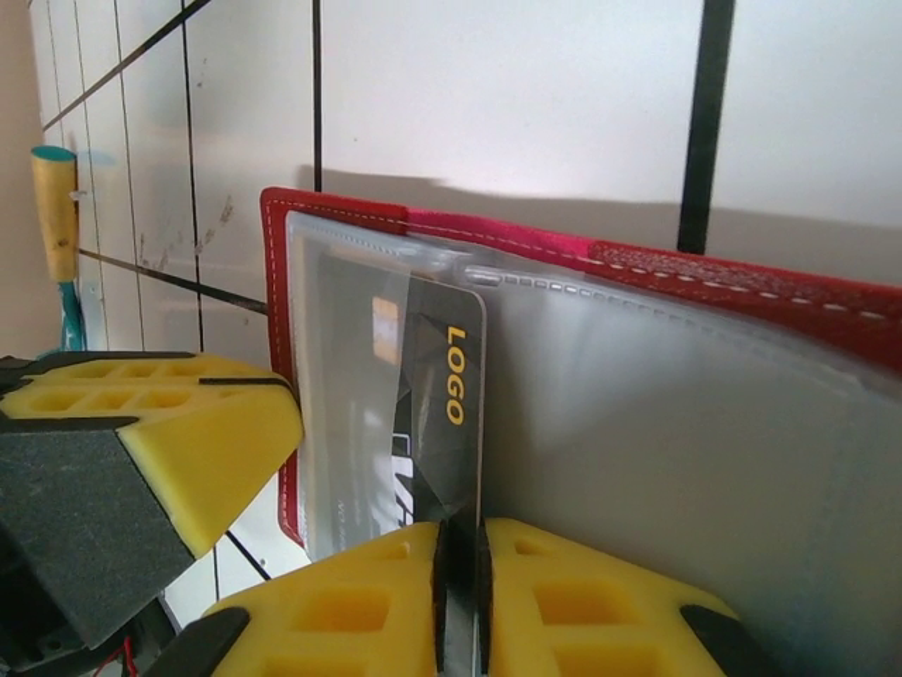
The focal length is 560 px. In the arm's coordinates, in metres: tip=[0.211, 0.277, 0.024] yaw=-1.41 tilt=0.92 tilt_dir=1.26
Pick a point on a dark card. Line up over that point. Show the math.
Dark card: at (440, 409)
Going straight down, the gripper lands at: (462, 550)
Gap right in the image ≈ -0.004 m
Gap up in the image ≈ 0.023 m
Image right, in the arm's axes = (cos(yaw), sin(yaw)) = (cos(-1.41), sin(-1.41)) = (0.160, -0.987)
Image up, in the arm's axes = (-sin(yaw), cos(yaw)) = (0.987, 0.160)
Move = gap right × image right + gap up × image up = -0.004 × (0.160, -0.987) + 0.023 × (0.987, 0.160) = (0.022, 0.008) m
New position = tip + move = (0.211, 0.277) + (0.022, 0.008) = (0.233, 0.285) m
Length of the move = √(0.022² + 0.008²) = 0.023 m
Lined up before the move (within 0.02 m)? 0.023 ≥ 0.02, so no
